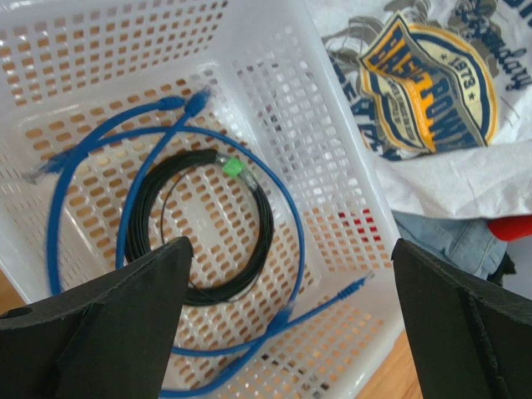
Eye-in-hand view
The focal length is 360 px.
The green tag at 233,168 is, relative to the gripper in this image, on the left.
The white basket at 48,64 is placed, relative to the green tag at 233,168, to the left in this shot.
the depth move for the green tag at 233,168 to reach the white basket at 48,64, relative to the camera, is closer
